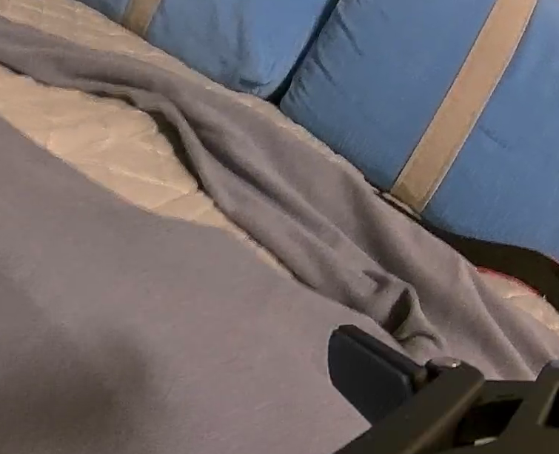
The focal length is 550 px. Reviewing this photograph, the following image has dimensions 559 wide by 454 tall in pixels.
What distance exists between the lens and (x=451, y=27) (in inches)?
22.64

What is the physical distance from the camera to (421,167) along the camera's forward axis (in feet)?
1.938

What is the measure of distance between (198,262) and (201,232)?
1.07 inches

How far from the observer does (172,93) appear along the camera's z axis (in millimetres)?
436

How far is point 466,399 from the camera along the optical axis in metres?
0.083

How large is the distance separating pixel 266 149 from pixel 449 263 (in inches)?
7.08

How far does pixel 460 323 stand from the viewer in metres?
0.398

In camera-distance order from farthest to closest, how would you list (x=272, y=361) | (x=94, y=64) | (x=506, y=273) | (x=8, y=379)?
1. (x=506, y=273)
2. (x=94, y=64)
3. (x=272, y=361)
4. (x=8, y=379)

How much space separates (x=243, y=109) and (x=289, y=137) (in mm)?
46

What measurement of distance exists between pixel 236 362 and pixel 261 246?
15.0 centimetres

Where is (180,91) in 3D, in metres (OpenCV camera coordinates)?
(-0.080, -0.111, 0.438)

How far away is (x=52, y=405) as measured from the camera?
186mm

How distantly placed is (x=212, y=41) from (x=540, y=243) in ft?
1.453

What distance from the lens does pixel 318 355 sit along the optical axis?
27.7 cm

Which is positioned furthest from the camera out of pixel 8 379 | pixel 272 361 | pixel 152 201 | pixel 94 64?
pixel 94 64

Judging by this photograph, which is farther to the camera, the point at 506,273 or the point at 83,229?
the point at 506,273

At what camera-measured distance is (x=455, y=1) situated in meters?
0.575

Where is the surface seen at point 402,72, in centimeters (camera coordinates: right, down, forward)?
(14.2, -16.7, 58.8)

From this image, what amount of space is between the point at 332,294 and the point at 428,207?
0.279 meters

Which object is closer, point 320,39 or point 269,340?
point 269,340

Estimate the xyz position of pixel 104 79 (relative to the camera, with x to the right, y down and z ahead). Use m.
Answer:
(-0.145, -0.124, 0.433)

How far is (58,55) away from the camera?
419 millimetres
